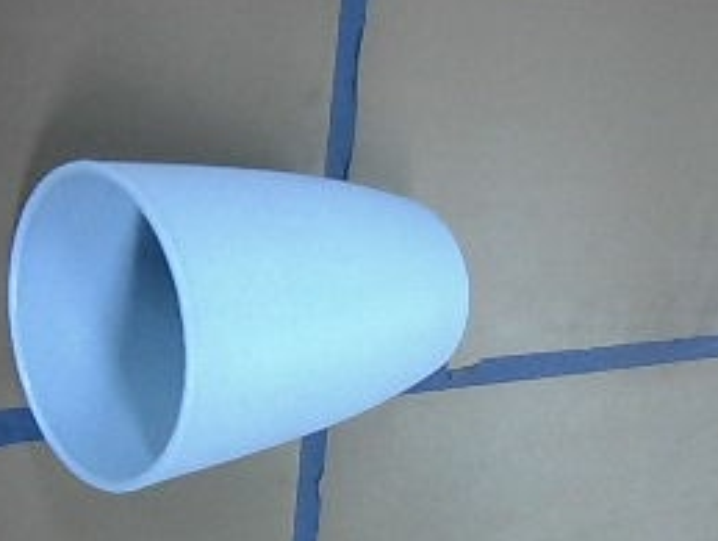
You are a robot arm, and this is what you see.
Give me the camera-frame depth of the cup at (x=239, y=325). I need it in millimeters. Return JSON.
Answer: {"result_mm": 295}
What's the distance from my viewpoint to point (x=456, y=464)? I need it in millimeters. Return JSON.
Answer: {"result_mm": 455}
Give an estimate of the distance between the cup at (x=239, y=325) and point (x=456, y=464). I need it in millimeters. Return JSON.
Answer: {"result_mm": 181}
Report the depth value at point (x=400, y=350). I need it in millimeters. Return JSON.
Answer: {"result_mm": 343}
